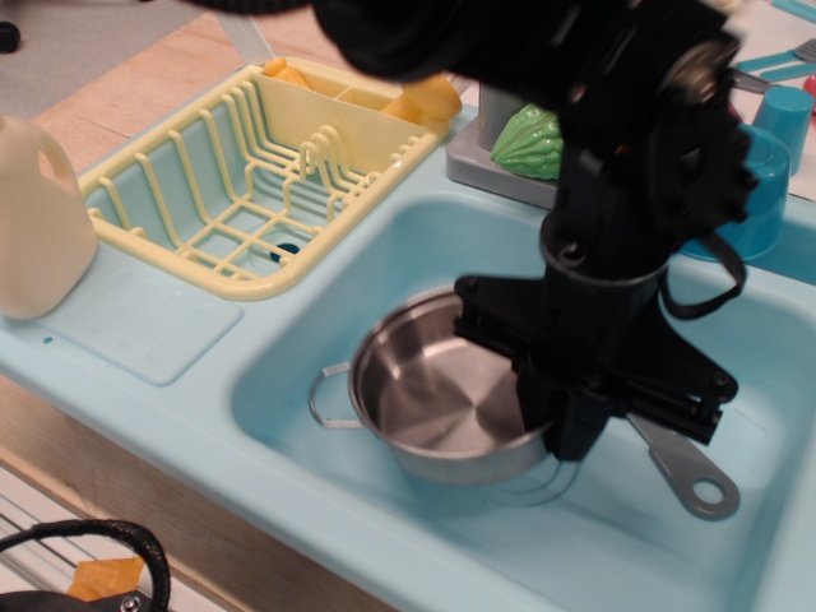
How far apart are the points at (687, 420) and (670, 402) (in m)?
0.008
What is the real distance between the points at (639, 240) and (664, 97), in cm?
5.6
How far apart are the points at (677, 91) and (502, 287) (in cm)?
12.2
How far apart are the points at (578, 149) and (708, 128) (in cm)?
3.7
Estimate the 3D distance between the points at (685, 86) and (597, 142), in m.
0.041
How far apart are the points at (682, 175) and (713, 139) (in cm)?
1.1
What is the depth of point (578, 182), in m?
0.223
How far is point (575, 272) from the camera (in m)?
0.229
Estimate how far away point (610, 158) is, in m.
0.210
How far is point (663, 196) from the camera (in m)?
0.202
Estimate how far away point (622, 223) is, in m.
0.215
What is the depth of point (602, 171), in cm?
21.0
